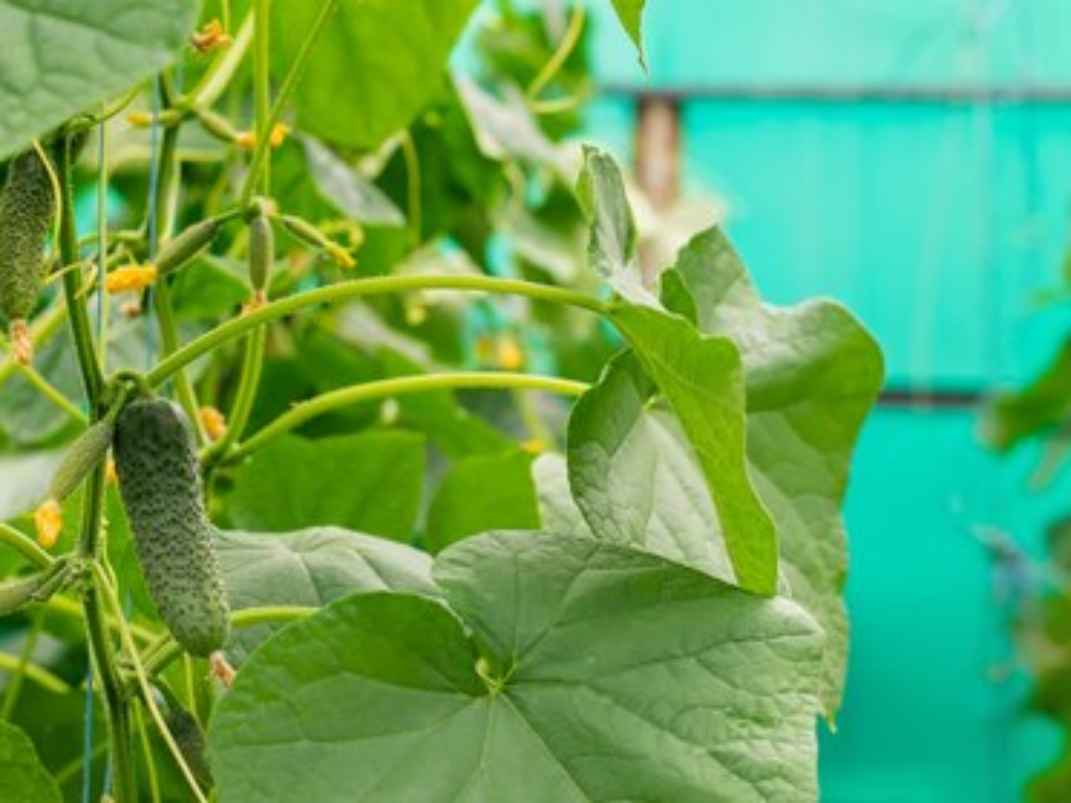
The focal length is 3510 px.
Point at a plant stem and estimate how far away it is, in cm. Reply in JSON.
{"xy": [364, 292], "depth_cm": 117.5}
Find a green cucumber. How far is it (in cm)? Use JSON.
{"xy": [171, 522], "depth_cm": 111.9}
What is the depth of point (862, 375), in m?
1.42
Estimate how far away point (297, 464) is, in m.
1.48
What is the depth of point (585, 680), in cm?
118.6
